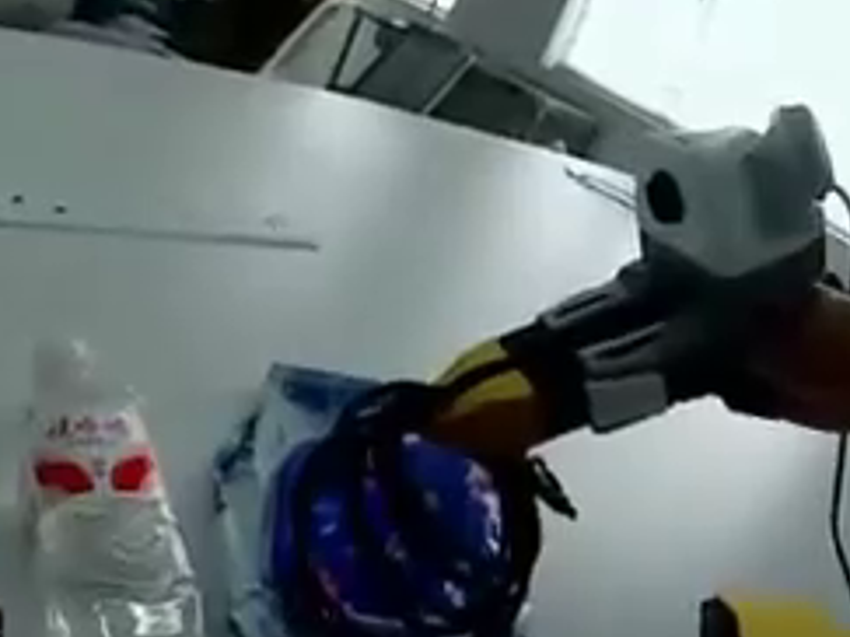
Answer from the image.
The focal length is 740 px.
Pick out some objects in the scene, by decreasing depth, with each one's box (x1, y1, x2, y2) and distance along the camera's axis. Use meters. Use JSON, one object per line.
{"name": "office chair", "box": [430, 66, 546, 144], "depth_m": 2.811}
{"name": "office chair", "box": [528, 98, 602, 158], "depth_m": 2.617}
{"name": "office chair", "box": [343, 24, 472, 116], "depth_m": 1.667}

